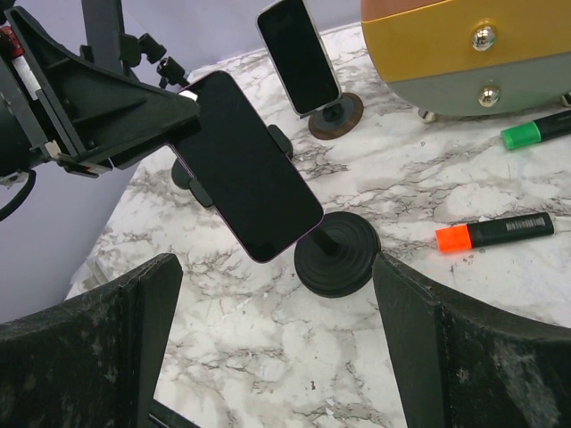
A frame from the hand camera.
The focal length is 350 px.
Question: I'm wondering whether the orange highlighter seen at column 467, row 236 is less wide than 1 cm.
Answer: no

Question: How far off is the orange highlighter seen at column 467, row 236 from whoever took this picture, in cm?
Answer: About 36.1 cm.

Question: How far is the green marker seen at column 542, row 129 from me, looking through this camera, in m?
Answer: That's 0.375 m.

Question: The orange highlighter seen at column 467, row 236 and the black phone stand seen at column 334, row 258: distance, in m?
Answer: My estimate is 0.150 m.

